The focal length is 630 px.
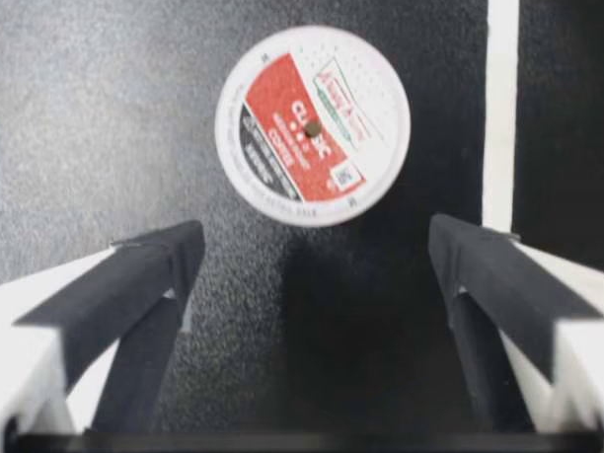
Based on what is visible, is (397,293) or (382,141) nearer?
(382,141)

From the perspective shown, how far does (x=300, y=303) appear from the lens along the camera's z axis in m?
0.203

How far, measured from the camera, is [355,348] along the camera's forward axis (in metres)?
0.201

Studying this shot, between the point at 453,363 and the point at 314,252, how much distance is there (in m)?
0.056

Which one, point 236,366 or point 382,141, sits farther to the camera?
point 236,366

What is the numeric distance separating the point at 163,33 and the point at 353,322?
11.2 cm

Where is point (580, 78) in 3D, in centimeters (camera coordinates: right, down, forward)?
(8.6, -4.6, 19.5)

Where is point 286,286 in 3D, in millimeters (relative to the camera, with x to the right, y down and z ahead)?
(-5, 19, 203)

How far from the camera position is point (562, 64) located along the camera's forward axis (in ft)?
0.640

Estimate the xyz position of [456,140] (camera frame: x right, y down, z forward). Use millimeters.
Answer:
(48, -27, 198)

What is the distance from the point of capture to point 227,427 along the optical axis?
20.5 cm

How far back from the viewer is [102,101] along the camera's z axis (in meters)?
0.207

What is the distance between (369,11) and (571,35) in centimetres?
6.3

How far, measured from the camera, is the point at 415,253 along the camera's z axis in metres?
0.200

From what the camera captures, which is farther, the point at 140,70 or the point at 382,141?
the point at 140,70

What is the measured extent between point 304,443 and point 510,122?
16.0 centimetres

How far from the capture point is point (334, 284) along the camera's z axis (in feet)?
0.663

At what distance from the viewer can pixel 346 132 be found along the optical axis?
162 mm

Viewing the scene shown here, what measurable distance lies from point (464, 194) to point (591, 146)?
1.62 inches

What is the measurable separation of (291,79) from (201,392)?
0.350 ft

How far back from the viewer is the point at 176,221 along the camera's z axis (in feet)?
0.677
